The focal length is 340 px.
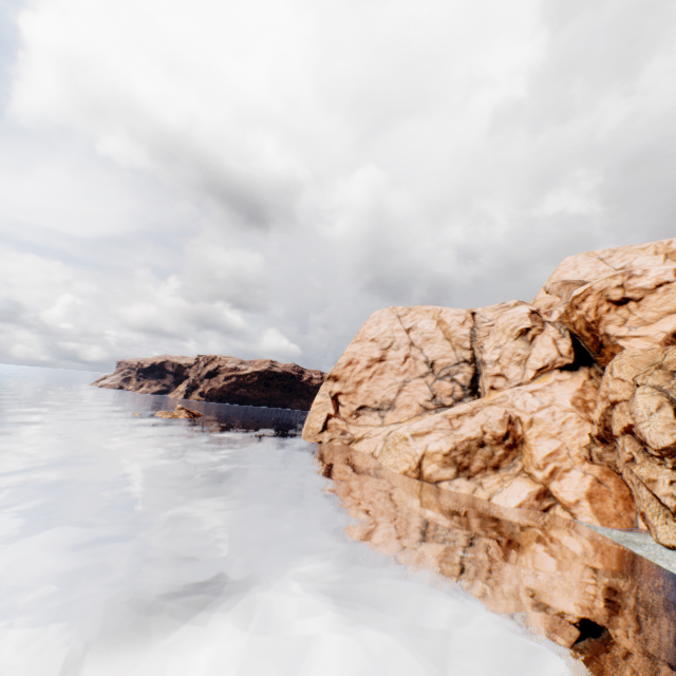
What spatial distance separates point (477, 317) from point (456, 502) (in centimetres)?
4048

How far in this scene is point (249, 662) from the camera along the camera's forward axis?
10.6m

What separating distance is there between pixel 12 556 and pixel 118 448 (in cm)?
2348

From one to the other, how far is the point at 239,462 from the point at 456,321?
150 ft

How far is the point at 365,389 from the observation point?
63.7 m

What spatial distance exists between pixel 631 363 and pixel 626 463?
8.46m

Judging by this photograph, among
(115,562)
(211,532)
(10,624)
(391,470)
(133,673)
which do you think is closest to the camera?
(133,673)

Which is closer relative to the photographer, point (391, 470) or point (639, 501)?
point (639, 501)

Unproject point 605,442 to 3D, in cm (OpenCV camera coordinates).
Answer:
(2405, 934, 3036)

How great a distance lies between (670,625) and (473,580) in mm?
7899

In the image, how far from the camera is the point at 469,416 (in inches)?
1613

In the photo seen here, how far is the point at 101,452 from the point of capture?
33969 millimetres

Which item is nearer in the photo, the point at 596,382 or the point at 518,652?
the point at 518,652

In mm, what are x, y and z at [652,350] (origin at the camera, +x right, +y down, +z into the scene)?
(27382, 1058, 29453)

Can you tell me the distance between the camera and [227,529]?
64.4 feet

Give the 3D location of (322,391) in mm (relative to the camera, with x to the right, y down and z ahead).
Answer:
(-2914, 10149, 64312)

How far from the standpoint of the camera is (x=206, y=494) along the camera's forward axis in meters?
24.9

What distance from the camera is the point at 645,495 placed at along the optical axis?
79.0 feet

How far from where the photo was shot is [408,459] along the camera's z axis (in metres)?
37.3

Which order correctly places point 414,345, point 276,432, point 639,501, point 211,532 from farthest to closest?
point 414,345 → point 276,432 → point 639,501 → point 211,532

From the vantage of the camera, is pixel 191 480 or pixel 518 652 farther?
pixel 191 480

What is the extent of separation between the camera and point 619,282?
3956cm

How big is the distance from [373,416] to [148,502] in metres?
43.0
